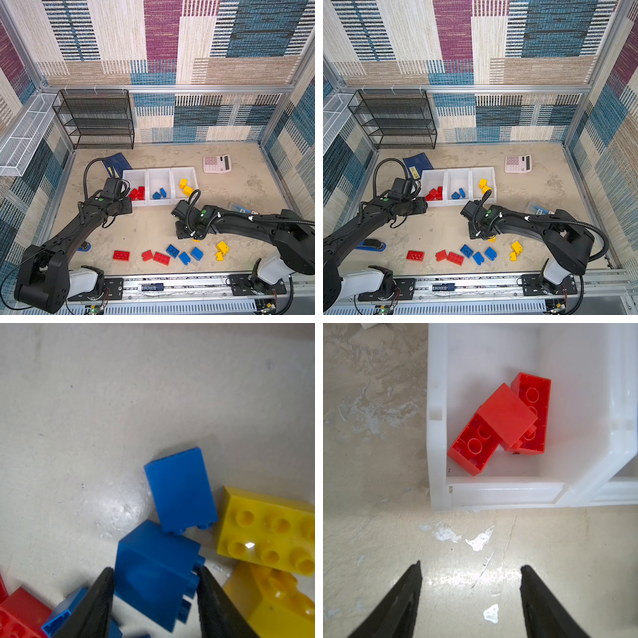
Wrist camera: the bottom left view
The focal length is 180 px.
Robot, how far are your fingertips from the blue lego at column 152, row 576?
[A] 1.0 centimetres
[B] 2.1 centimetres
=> A
